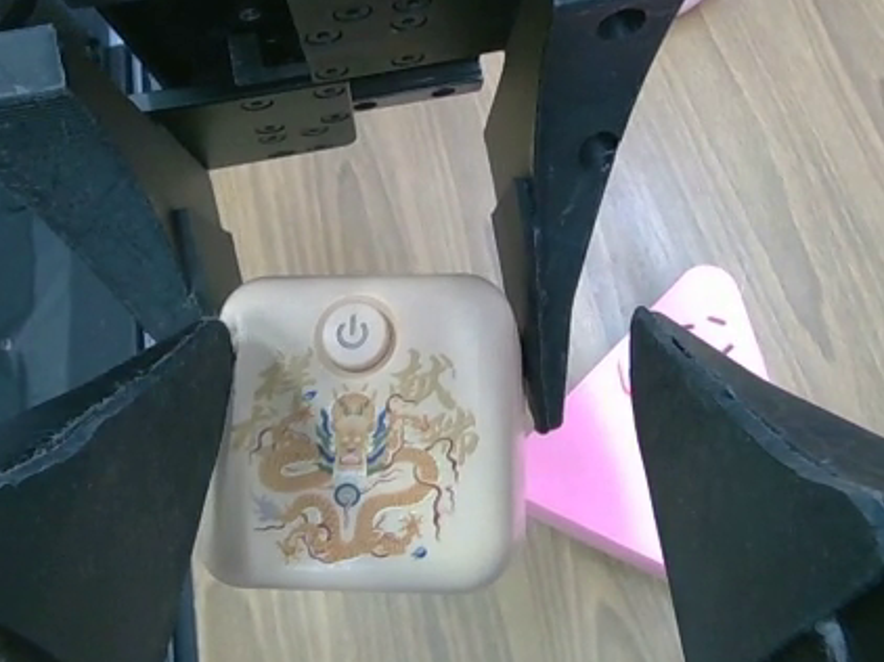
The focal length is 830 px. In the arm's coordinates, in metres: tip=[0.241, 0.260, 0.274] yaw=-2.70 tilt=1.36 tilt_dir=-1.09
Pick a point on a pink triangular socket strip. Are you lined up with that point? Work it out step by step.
Pink triangular socket strip: pixel (585, 468)
Going straight down, the gripper lands at: (433, 343)
Gap right in the image ≈ 0.019 m
Gap up in the image ≈ 0.017 m (as if seen from straight overhead; perspective puts the point's pixel below the landing spot)
Image right, in the arm's axes = (cos(yaw), sin(yaw)) = (cos(-2.70), sin(-2.70)) = (-0.904, -0.427)
Image up, in the arm's axes = (-sin(yaw), cos(yaw)) = (0.427, -0.904)
Move = gap right × image right + gap up × image up = 0.019 × (-0.904, -0.427) + 0.017 × (0.427, -0.904) = (-0.010, -0.023) m
Goal = tip + move = (0.241, 0.260) + (-0.010, -0.023) = (0.231, 0.237) m
Distance to move = √((-0.010)² + (-0.023)²) = 0.025 m
Lined up (within 0.02 m)? 0.025 ≥ 0.02, so no
